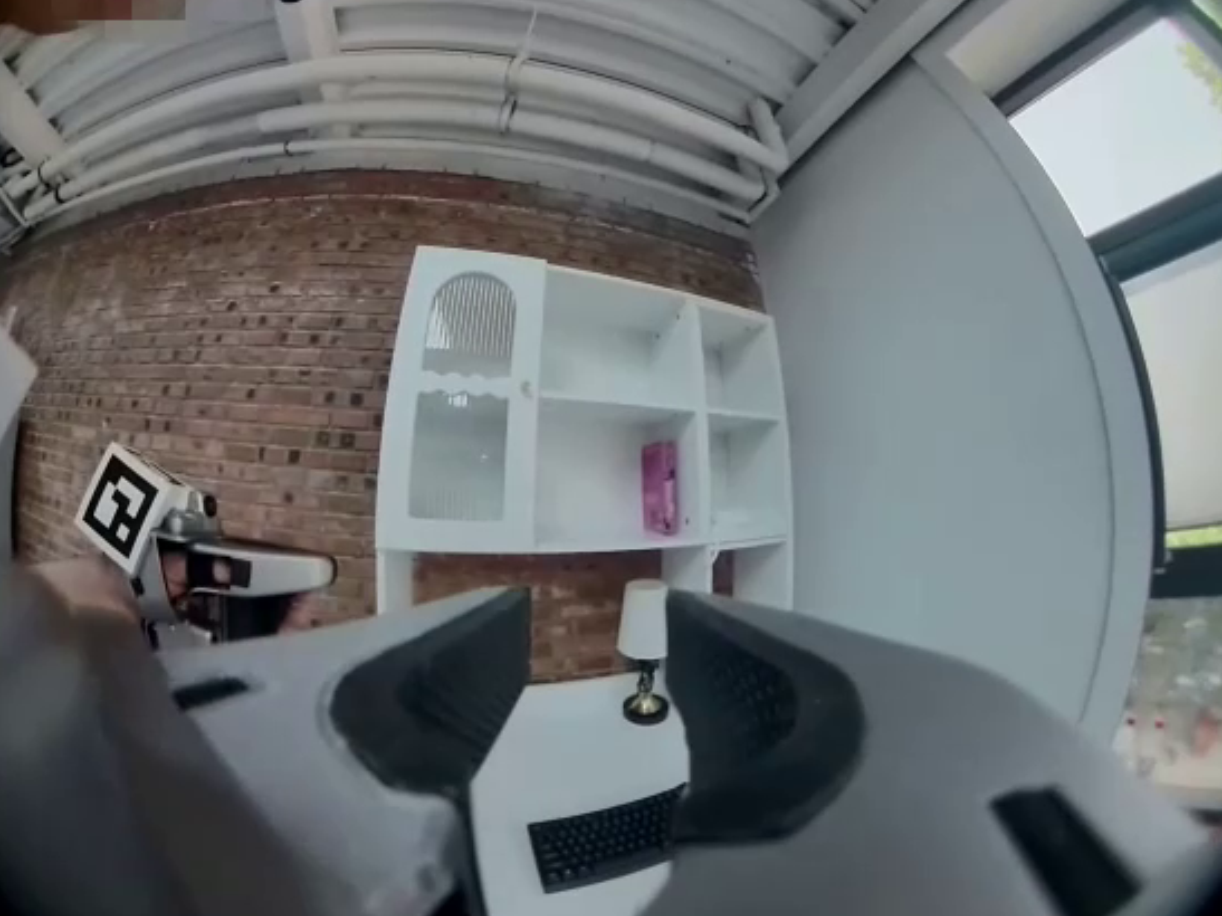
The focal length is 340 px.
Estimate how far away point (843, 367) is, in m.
0.973
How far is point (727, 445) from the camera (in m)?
1.080
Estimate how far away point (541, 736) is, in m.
0.668
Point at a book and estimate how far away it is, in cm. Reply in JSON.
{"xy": [660, 490], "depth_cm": 85.2}
